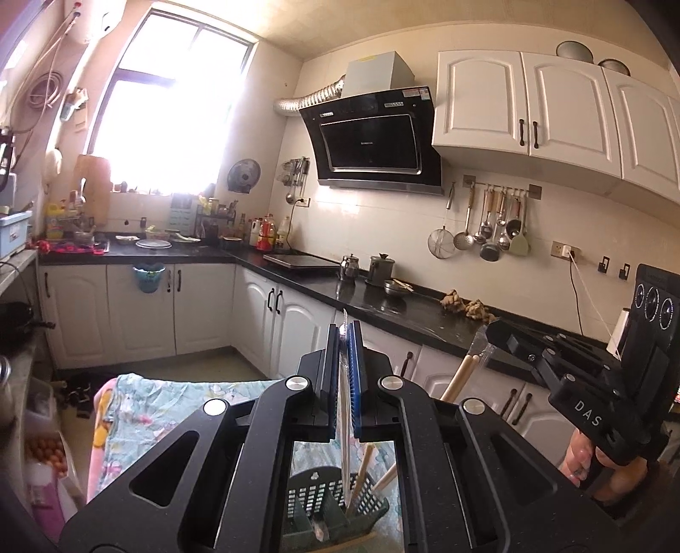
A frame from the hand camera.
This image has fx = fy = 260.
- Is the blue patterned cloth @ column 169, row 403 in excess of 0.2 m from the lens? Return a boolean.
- True
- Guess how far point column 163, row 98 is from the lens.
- 1.33 m
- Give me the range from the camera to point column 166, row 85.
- 1.30 m
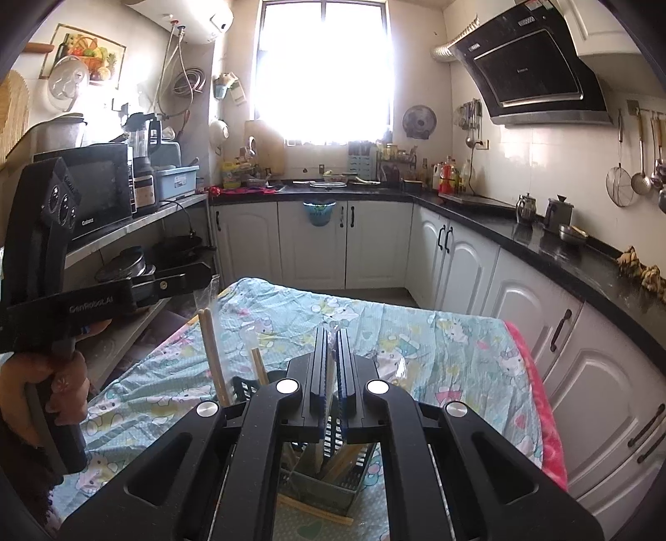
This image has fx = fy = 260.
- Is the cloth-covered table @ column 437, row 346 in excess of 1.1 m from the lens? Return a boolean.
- False
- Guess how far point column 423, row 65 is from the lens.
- 1.54 m
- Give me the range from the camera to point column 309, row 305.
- 0.64 m
